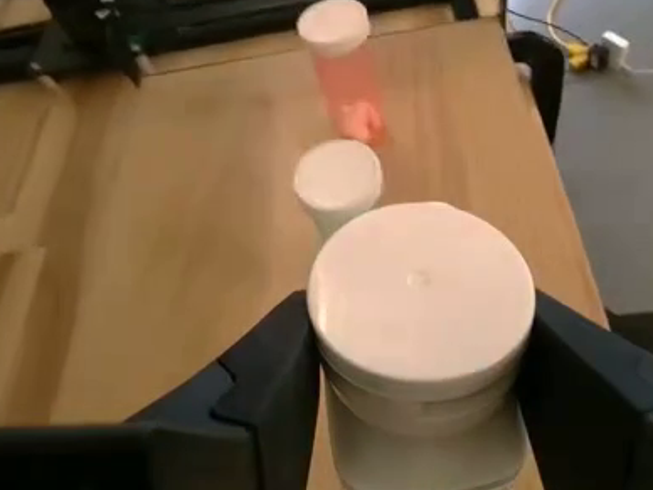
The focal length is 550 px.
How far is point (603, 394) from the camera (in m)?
0.066
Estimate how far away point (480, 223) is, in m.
0.100
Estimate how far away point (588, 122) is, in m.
1.533
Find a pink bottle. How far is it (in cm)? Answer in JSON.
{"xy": [332, 22], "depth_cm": 20.4}
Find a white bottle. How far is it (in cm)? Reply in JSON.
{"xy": [423, 295], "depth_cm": 9.1}
